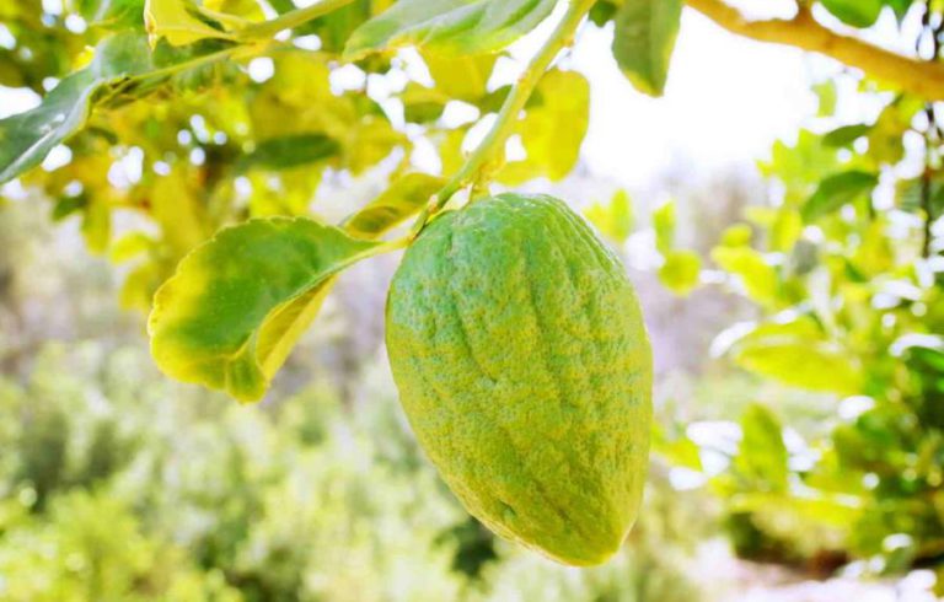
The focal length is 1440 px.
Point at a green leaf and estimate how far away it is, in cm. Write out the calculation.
Location: (246, 301)
Opposite edges: (162, 367), (339, 230)
Apparent span = sqrt((339 - 162)^2 + (367 - 230)^2) = 224 px
Real span ≈ 7.6 cm
Distance = focal length * real span / apparent span = 1440 * 7.6 / 224 = 48.9 cm
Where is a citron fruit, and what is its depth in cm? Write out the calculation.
Location: (527, 371)
Opposite edges: (472, 205), (586, 563)
Apparent span = sqrt((586 - 472)^2 + (563 - 205)^2) = 376 px
Real span ≈ 12.6 cm
Distance = focal length * real span / apparent span = 1440 * 12.6 / 376 = 48.3 cm
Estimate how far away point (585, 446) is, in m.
0.478
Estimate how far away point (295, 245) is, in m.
0.487
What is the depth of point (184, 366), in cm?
49.1
